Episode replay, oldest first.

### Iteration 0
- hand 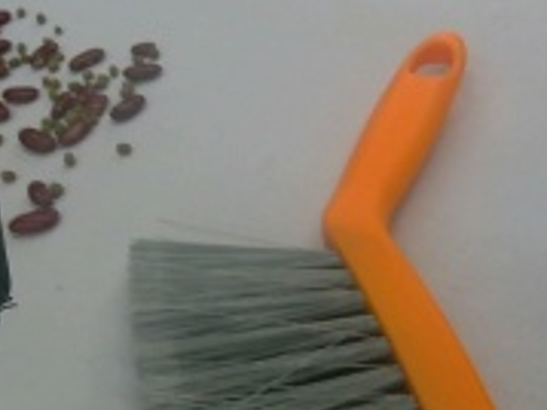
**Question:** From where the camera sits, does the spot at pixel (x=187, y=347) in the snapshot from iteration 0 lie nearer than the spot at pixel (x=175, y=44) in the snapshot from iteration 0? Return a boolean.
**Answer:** true


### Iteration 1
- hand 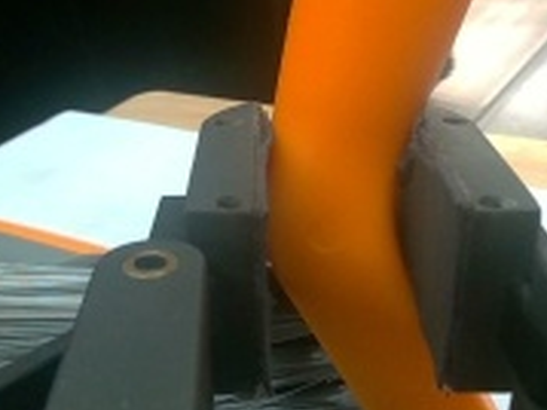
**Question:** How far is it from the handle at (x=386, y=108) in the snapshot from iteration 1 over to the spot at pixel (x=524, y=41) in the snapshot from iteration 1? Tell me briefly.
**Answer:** Straight line: 264.1 centimeters.


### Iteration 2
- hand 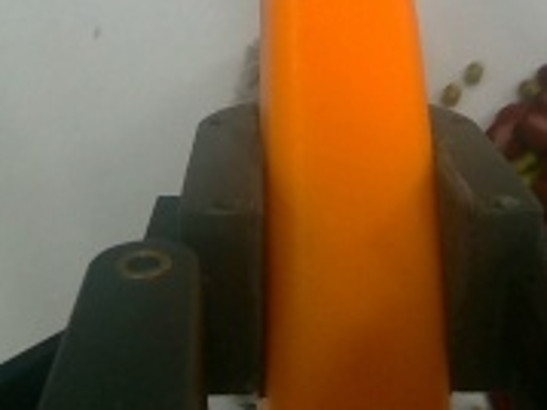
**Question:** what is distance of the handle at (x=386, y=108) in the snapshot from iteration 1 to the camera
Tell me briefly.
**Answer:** Close to 8.5 centimeters.

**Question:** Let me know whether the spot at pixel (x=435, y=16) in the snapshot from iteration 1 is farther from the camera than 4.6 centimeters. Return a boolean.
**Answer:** true

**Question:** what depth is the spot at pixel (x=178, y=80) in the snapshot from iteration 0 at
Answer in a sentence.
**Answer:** It's roughly 27.9 centimeters from the lens.

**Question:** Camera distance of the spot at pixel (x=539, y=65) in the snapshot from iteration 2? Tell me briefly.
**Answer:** Estimated at 15.2 centimeters.

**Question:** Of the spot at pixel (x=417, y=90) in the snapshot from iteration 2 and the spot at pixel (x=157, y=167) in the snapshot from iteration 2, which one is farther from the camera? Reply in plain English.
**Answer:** Farther: the spot at pixel (x=157, y=167) in the snapshot from iteration 2

